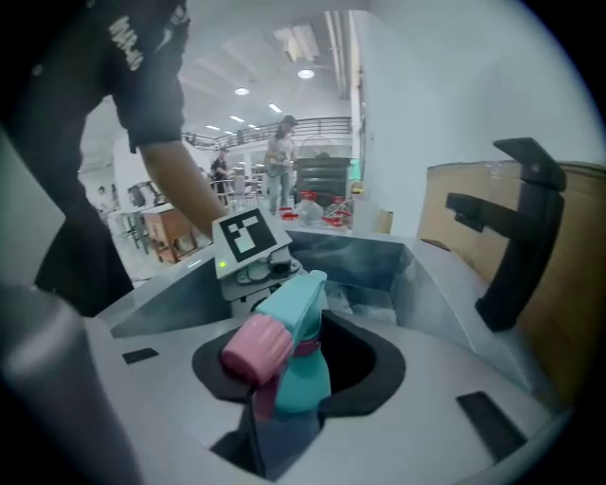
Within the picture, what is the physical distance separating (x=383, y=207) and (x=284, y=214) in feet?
2.642

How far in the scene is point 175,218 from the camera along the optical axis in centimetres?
138.0

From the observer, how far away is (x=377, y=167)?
52.41 inches

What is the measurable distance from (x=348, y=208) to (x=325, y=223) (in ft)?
1.327

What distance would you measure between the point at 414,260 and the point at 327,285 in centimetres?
20.2

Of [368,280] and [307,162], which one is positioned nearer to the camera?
[368,280]

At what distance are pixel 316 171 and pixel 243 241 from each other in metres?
1.297

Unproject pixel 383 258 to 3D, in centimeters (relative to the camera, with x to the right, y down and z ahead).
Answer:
(18.7, 4.2, 29.4)

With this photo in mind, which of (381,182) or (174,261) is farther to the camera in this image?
(174,261)

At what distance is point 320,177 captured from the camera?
1273mm

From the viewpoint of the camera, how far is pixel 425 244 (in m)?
0.265

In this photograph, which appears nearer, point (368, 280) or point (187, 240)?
point (368, 280)

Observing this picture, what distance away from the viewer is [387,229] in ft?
2.852

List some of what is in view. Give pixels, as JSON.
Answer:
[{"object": "black faucet", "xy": [520, 237]}, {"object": "pink nozzle", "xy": [253, 346]}]

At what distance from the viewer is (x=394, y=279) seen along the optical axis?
293mm

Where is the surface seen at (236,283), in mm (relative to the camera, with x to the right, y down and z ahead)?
(-79, 54, 161)

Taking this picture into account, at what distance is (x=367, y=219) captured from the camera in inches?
42.97

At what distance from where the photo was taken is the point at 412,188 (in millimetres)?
560
